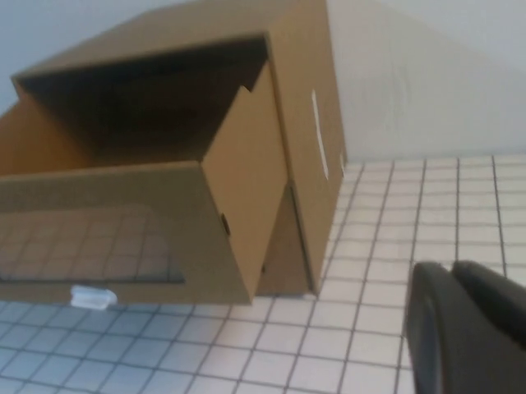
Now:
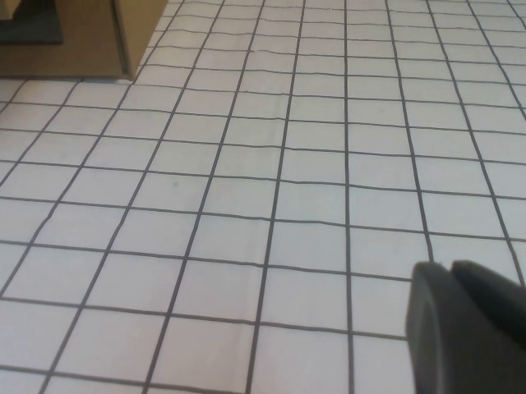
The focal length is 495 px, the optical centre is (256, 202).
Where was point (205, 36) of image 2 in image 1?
[372, 245]
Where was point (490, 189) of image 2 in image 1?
out of view
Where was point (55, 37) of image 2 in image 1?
hidden
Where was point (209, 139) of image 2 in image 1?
[387, 361]
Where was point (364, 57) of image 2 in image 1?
[523, 266]
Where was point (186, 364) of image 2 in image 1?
out of view
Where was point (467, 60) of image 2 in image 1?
out of view
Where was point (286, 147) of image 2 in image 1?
hidden
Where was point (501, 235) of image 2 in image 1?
out of view
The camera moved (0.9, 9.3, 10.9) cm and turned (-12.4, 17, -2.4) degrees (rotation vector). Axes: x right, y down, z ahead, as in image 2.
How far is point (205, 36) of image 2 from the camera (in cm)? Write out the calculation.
In image 1: (372, 245)
Lens distortion: small
Without the rotation = (372, 245) rotated by (12.4, -17, 2.4) degrees = (223, 139)
Parallax in y = 139 - 36 = 103 px
Pixels from centre = 139 - 202 = -63 px
Depth = (focal length · move down - pixels from centre · move ahead) / parallax = (495 · 9.3 - (-63) · 10.9) / 103 = (4603.5 - (-686.7)) / 103 = 5290.2 / 103 = 51.4 cm
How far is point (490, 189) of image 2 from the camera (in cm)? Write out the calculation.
In image 1: out of view, so can't triangulate
Estimated depth ≈ 33.3 cm
